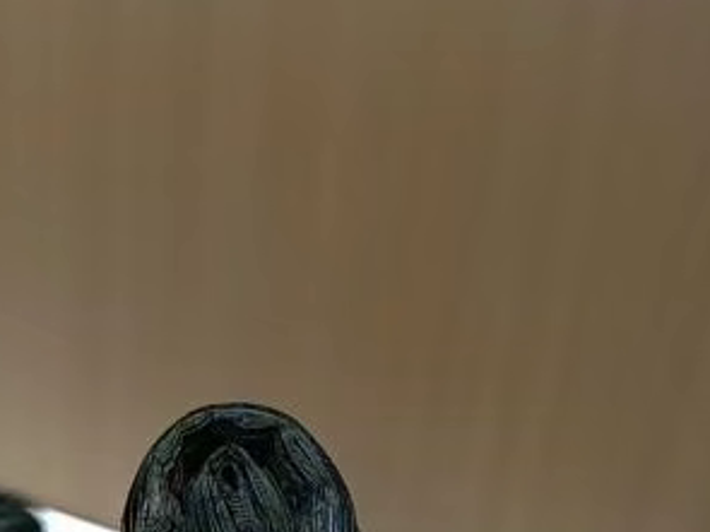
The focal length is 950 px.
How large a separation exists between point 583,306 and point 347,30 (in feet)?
0.610

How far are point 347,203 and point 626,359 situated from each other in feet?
0.538

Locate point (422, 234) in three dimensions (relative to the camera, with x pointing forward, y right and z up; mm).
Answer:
(515, 34, 17)

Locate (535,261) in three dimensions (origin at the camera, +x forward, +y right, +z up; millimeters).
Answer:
(502, 90, 2)

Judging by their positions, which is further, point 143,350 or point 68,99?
point 143,350

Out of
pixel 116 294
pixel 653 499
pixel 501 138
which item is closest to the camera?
pixel 501 138

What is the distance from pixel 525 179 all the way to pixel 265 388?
0.649 ft

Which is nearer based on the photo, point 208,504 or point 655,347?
point 208,504

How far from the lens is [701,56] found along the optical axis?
453 mm

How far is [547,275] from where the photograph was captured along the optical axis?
0.503 metres

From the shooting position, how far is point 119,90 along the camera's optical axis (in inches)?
21.23

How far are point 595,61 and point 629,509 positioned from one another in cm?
23.7

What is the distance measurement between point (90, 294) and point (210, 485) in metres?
0.470

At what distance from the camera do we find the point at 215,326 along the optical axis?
1.863 ft

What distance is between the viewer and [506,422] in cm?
53.4

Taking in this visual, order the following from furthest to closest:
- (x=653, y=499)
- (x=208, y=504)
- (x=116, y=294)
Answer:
(x=116, y=294) → (x=653, y=499) → (x=208, y=504)

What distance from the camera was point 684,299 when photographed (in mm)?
488

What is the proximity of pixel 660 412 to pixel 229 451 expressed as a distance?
406 millimetres

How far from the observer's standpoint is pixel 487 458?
54.4 centimetres

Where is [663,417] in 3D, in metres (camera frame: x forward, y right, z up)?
(0.509, 0.155, -0.077)

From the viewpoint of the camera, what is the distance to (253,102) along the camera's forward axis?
20.42 inches

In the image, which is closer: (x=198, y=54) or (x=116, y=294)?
(x=198, y=54)

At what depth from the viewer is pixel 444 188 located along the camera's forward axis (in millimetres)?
504
